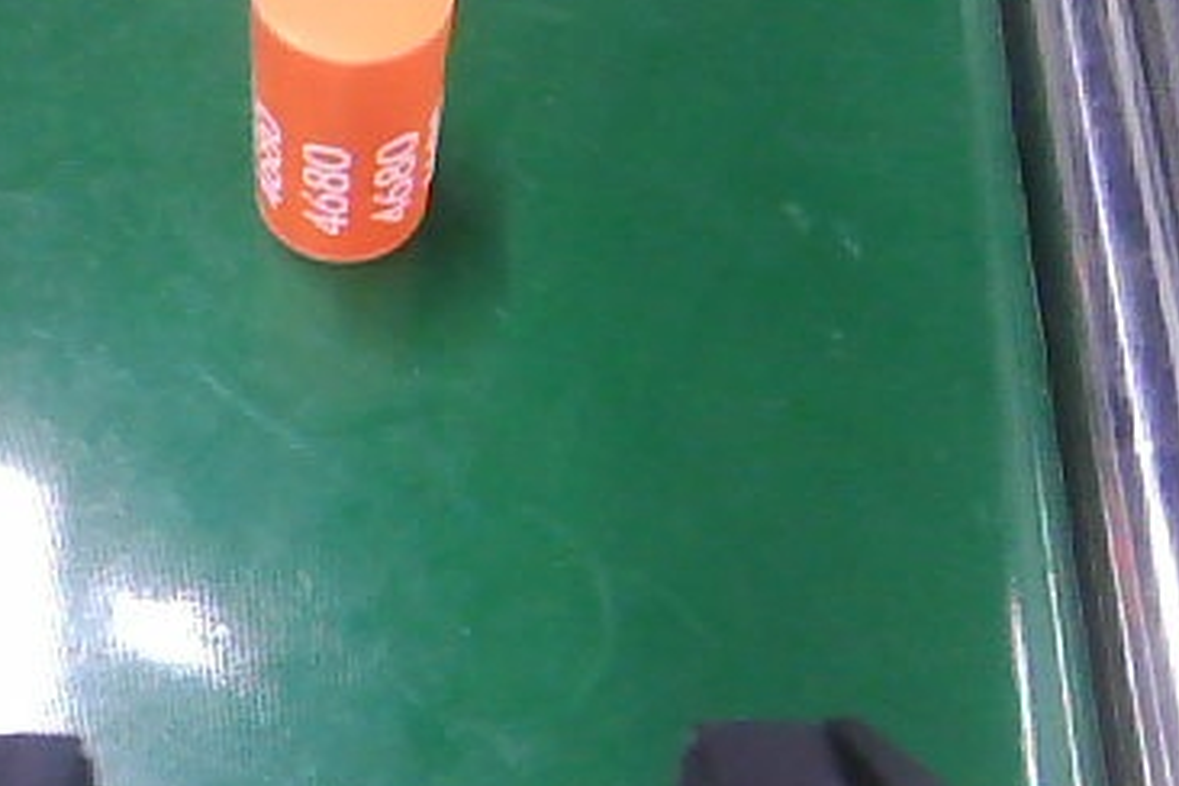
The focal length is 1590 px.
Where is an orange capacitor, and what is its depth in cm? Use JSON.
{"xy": [346, 82], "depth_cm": 34.3}
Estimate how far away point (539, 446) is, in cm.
38.4
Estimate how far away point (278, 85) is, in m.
0.353
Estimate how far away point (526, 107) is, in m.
0.433
